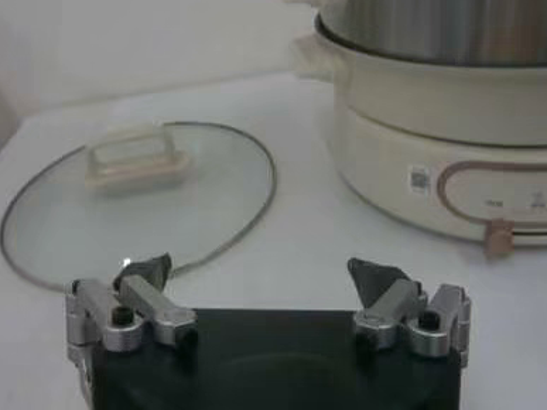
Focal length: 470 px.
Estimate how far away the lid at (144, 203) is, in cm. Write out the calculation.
Real size ≈ 27.5 cm
Opposite edges: (0, 230), (274, 180)
Apparent size = sqrt((274 - 0)^2 + (230 - 180)^2) = 279 px
Distance from the camera = focal length * real size / apparent size = 470 * 27.5 / 279 = 46.3 cm
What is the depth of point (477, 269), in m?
0.33
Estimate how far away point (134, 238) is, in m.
0.42
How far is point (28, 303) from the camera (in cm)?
36.7
